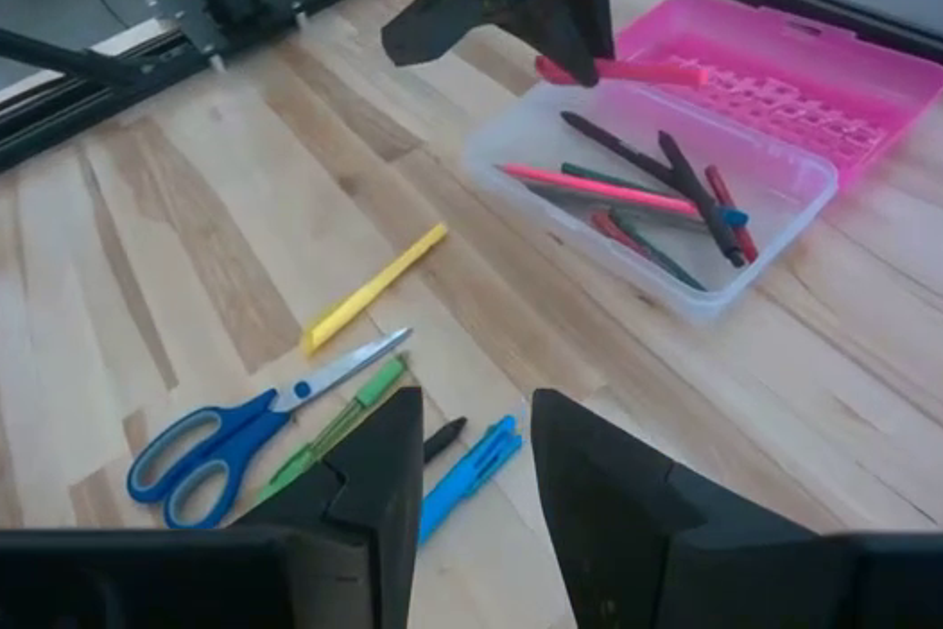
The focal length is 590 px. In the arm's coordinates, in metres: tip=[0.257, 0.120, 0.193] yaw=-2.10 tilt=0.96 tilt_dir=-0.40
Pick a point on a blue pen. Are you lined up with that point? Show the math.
Blue pen: at (499, 443)
Spot straight below the gripper: (520, 591)
Gap right in the image ≈ -0.005 m
Gap up in the image ≈ 0.074 m
Image right, in the arm's axes = (cos(yaw), sin(yaw)) = (cos(-2.10), sin(-2.10)) = (-0.505, -0.863)
Image up, in the arm's axes = (-sin(yaw), cos(yaw)) = (0.863, -0.505)
Move = gap right × image right + gap up × image up = -0.005 × (-0.505, -0.863) + 0.074 × (0.863, -0.505) = (0.066, -0.033) m
Goal = tip + move = (0.257, 0.120) + (0.066, -0.033) = (0.323, 0.087) m
Distance to move = √(0.066² + (-0.033)²) = 0.074 m
Lined up (within 0.02 m)? 0.074 ≥ 0.02, so no
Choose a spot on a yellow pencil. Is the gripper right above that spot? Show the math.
Yellow pencil: at (336, 318)
Spot straight below the gripper: (520, 591)
Gap right in the image ≈ -0.110 m
Gap up in the image ≈ 0.172 m
Image right, in the arm's axes = (cos(yaw), sin(yaw)) = (cos(-2.10), sin(-2.10)) = (-0.505, -0.863)
Image up, in the arm's axes = (-sin(yaw), cos(yaw)) = (0.863, -0.505)
Move = gap right × image right + gap up × image up = -0.110 × (-0.505, -0.863) + 0.172 × (0.863, -0.505) = (0.204, 0.008) m
Goal = tip + move = (0.257, 0.120) + (0.204, 0.008) = (0.461, 0.128) m
Distance to move = √(0.204² + 0.008²) = 0.204 m
Lined up (within 0.02 m)? 0.204 ≥ 0.02, so no
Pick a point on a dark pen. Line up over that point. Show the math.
Dark pen: at (440, 441)
Spot straight below the gripper: (520, 591)
Gap right in the image ≈ -0.039 m
Gap up in the image ≈ 0.079 m
Image right, in the arm's axes = (cos(yaw), sin(yaw)) = (cos(-2.10), sin(-2.10)) = (-0.505, -0.863)
Image up, in the arm's axes = (-sin(yaw), cos(yaw)) = (0.863, -0.505)
Move = gap right × image right + gap up × image up = -0.039 × (-0.505, -0.863) + 0.079 × (0.863, -0.505) = (0.088, -0.006) m
Goal = tip + move = (0.257, 0.120) + (0.088, -0.006) = (0.345, 0.114) m
Distance to move = √(0.088² + (-0.006)²) = 0.088 m
Lined up already (within 0.02 m)? 0.088 ≥ 0.02, so no
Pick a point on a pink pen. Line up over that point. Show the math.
Pink pen: at (551, 72)
Spot straight below the gripper: (520, 591)
Gap right in the image ≈ 0.044 m
Gap up in the image ≈ 0.265 m
Image right, in the arm's axes = (cos(yaw), sin(yaw)) = (cos(-2.10), sin(-2.10)) = (-0.505, -0.863)
Image up, in the arm's axes = (-sin(yaw), cos(yaw)) = (0.863, -0.505)
Move = gap right × image right + gap up × image up = 0.044 × (-0.505, -0.863) + 0.265 × (0.863, -0.505) = (0.206, -0.172) m
Goal = tip + move = (0.257, 0.120) + (0.206, -0.172) = (0.463, -0.052) m
Distance to move = √(0.206² + (-0.172)²) = 0.268 m
Lined up already (within 0.02 m)? 0.268 ≥ 0.02, so no
